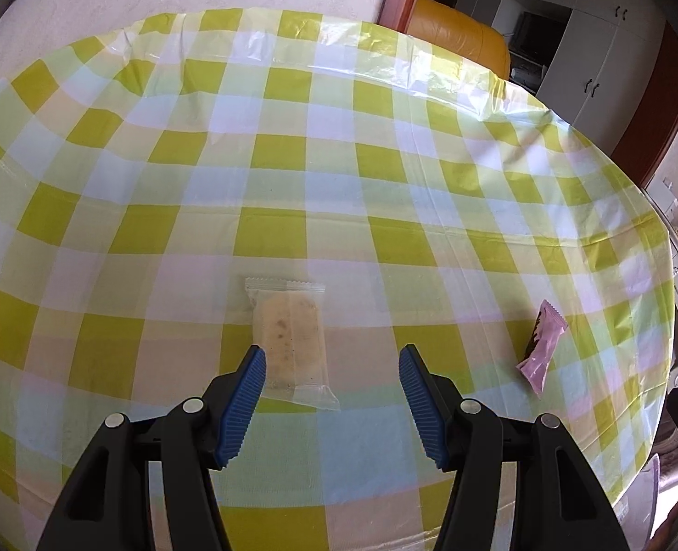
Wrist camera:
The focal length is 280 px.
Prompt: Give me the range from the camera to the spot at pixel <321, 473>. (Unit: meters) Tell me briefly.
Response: It's about 0.127 meters away.

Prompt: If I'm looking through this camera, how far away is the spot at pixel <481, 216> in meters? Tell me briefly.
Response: Approximately 0.300 meters.

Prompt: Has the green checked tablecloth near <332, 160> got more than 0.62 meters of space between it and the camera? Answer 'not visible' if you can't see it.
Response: Nope.

